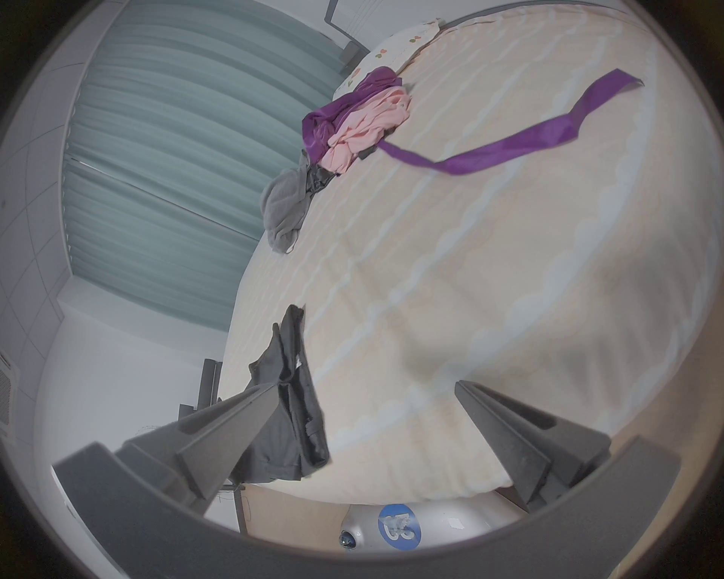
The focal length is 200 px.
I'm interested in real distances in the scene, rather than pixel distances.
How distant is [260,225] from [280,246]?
1.42m

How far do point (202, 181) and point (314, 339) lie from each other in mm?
1791

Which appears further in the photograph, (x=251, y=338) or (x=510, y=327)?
(x=251, y=338)

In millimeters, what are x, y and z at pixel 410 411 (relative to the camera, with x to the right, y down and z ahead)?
(32, 81, 115)

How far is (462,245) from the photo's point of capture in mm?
128

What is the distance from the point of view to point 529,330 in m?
0.08

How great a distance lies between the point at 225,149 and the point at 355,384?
177.4 cm

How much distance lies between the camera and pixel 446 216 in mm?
148

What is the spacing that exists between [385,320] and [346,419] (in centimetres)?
9.5

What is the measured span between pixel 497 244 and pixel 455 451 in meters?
0.13

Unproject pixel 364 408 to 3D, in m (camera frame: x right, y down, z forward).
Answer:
(0.002, 0.096, 0.145)

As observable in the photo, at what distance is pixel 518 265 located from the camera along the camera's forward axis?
0.308 feet

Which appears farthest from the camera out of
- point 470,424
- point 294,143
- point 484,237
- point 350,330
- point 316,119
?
point 294,143

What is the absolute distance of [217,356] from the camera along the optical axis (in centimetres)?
213.7

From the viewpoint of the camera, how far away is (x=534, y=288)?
0.08m

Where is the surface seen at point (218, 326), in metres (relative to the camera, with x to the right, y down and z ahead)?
(-1.952, 0.495, 2.283)

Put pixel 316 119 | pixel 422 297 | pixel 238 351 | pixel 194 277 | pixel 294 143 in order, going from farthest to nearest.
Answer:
pixel 194 277 → pixel 294 143 → pixel 238 351 → pixel 316 119 → pixel 422 297

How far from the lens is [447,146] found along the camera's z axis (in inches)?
6.63

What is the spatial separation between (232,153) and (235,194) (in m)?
0.33

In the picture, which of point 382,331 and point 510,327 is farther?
point 382,331

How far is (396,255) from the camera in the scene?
0.585 ft

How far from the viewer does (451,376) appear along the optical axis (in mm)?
105

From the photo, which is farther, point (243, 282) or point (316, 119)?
point (243, 282)
